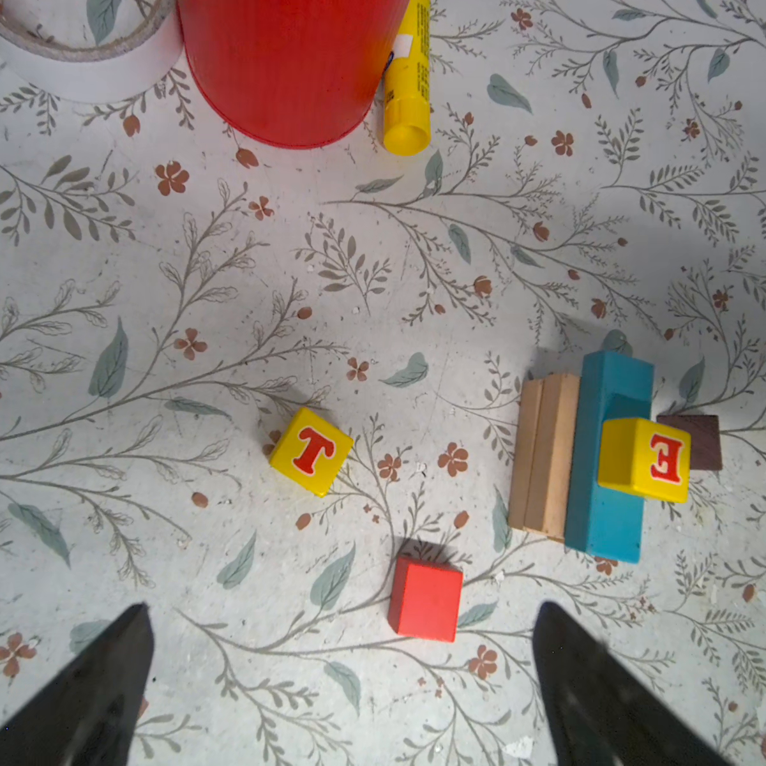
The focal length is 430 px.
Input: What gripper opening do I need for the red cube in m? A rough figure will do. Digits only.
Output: 0.03
